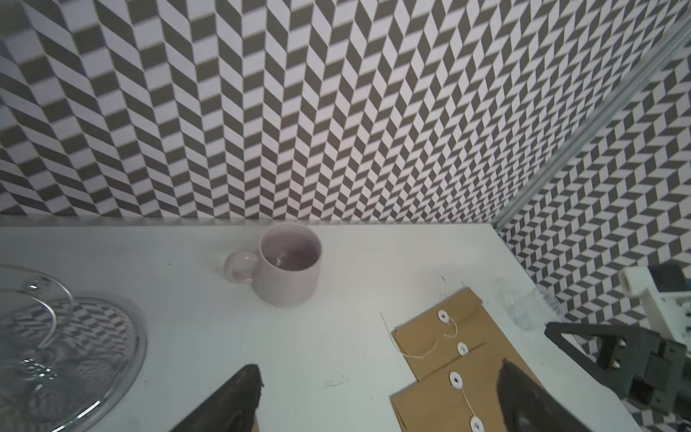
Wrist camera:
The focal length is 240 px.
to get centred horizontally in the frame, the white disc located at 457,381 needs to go left.
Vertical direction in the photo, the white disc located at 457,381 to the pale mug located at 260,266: up.
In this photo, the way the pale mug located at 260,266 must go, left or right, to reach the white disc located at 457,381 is right.
